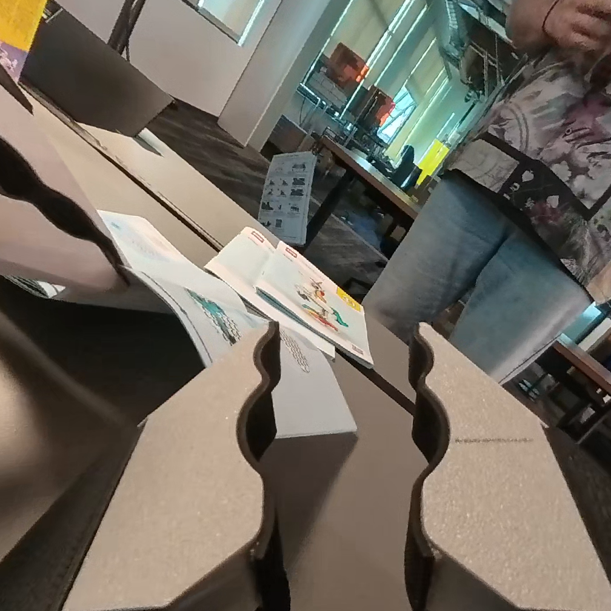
1. What is the distance between the camera and point (309, 554)?
A) 8 cm
B) 34 cm
C) 21 cm
D) 13 cm
C
2. What is the distance between the camera and point (588, 14)?
A) 76 cm
B) 49 cm
C) 21 cm
D) 32 cm
A
3. What is the distance between the camera and point (568, 343)?
A) 210 cm
B) 301 cm
A
4. What is the distance between the camera and point (314, 409)?
A) 15 cm
B) 30 cm
C) 60 cm
D) 120 cm
B
